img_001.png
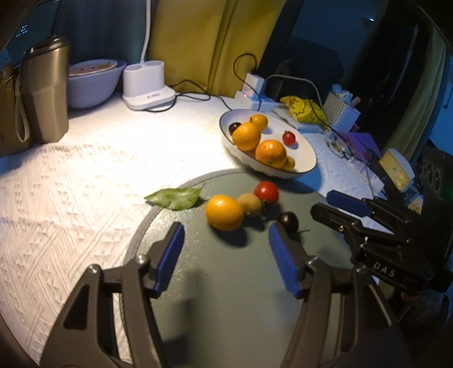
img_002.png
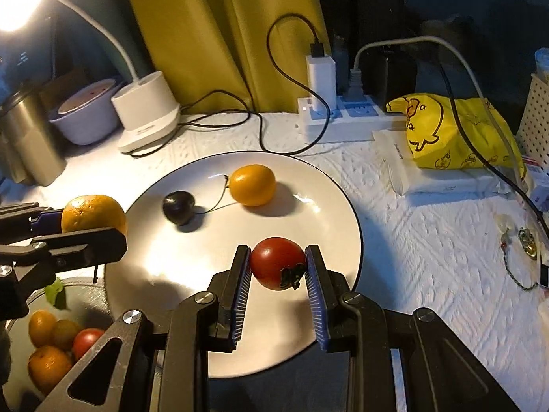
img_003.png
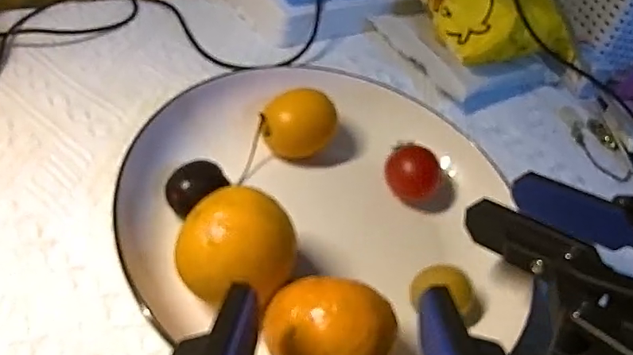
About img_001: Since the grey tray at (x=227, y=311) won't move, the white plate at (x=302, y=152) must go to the left in the image to meet it.
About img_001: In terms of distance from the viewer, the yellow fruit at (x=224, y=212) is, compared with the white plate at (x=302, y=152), closer.
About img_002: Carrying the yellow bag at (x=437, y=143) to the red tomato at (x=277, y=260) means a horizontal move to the left in the frame.
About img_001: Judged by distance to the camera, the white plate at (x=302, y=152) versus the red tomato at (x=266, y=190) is farther.
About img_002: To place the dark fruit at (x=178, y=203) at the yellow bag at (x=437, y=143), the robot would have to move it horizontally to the right in the image.
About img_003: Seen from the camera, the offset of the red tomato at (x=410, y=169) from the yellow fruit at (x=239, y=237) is 6.5 cm to the right, 2.2 cm up and 7.3 cm forward.
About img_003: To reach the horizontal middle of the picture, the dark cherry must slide right.
